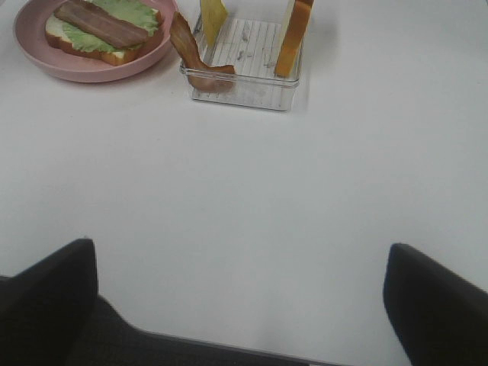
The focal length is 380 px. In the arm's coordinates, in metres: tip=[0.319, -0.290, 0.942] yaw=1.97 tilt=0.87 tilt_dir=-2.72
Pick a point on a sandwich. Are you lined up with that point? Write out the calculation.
Sandwich: at (114, 32)
Where the gripper would land if it went straight down: (245, 336)
Offset right in the picture ≈ -0.157 m
Offset up in the picture ≈ 0.348 m
Picture right, in the arm's axes = (cos(yaw), sin(yaw)) = (cos(1.97), sin(1.97)) = (-0.389, 0.921)
Picture up, in the arm's axes = (-sin(yaw), cos(yaw)) = (-0.921, -0.389)
Move = offset right * picture right + offset up * picture up = -0.157 * (-0.389, 0.921) + 0.348 * (-0.921, -0.389) = (-0.259, -0.280) m
Goal = tip + move = (0.319, -0.290) + (-0.259, -0.280) = (0.060, -0.570) m
Length of the move = sqrt((-0.259)^2 + (-0.280)^2) = 0.381 m
Lined up (within 0.02 m)? 0.381 >= 0.02, so no
